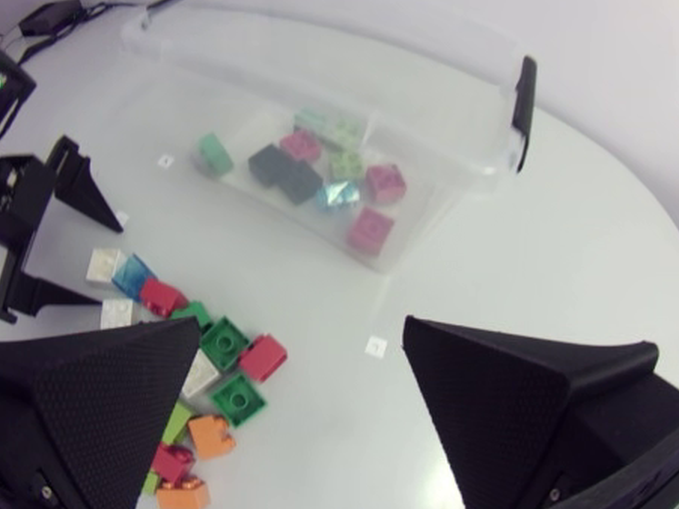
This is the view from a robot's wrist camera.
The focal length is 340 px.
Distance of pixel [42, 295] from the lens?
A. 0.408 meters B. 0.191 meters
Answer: B
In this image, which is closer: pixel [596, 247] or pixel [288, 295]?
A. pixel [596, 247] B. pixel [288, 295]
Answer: B
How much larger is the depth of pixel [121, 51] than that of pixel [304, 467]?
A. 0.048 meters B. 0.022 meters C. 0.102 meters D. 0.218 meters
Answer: D
